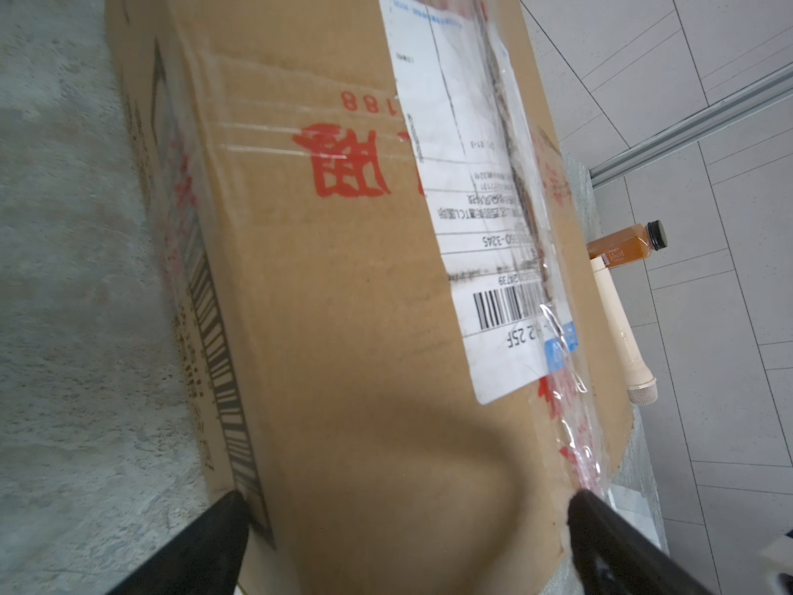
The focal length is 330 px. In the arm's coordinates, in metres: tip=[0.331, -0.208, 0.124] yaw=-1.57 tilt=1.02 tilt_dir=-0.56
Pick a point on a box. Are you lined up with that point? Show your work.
Box: at (405, 488)
Spot straight below the gripper: (404, 509)
Offset right in the picture ≈ -0.007 m
Offset up in the picture ≈ 0.006 m
Picture right, in the arm's axes = (cos(yaw), sin(yaw)) = (cos(-1.57), sin(-1.57)) = (0.001, -1.000)
Picture up, in the arm's axes = (-sin(yaw), cos(yaw)) = (1.000, 0.001)
Move = offset right * picture right + offset up * picture up = -0.007 * (0.001, -1.000) + 0.006 * (1.000, 0.001) = (0.006, 0.007) m
Goal = tip + move = (0.331, -0.208) + (0.006, 0.007) = (0.337, -0.201) m
Length of the move = sqrt(0.006^2 + 0.007^2) = 0.009 m
Lined up (within 0.02 m)? 0.009 < 0.02, so yes
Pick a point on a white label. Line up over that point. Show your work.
White label: at (444, 89)
Spot straight below the gripper: (404, 509)
Offset right in the picture ≈ -0.004 m
Offset up in the picture ≈ 0.123 m
Picture right, in the arm's axes = (cos(yaw), sin(yaw)) = (cos(-1.57), sin(-1.57)) = (0.001, -1.000)
Picture up, in the arm's axes = (-sin(yaw), cos(yaw)) = (1.000, 0.001)
Move = offset right * picture right + offset up * picture up = -0.004 * (0.001, -1.000) + 0.123 * (1.000, 0.001) = (0.123, 0.004) m
Goal = tip + move = (0.331, -0.208) + (0.123, 0.004) = (0.454, -0.204) m
Length of the move = sqrt(0.123^2 + 0.004^2) = 0.123 m
Lined up before moving (within 0.02 m)? 0.123 >= 0.02, so no
